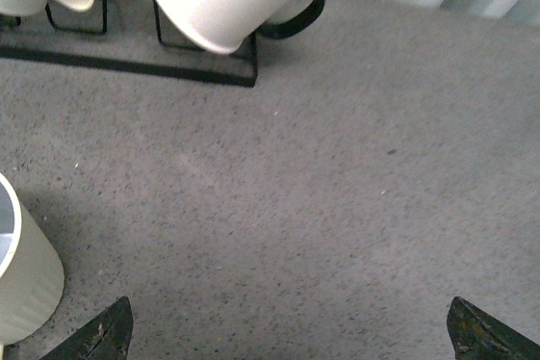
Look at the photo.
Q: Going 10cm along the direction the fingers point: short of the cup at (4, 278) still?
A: No.
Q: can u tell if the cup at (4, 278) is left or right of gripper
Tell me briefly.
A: The cup at (4, 278)? left.
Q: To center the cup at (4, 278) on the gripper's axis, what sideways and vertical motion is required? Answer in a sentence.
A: Move 11.3cm to the left and 3.2cm down.
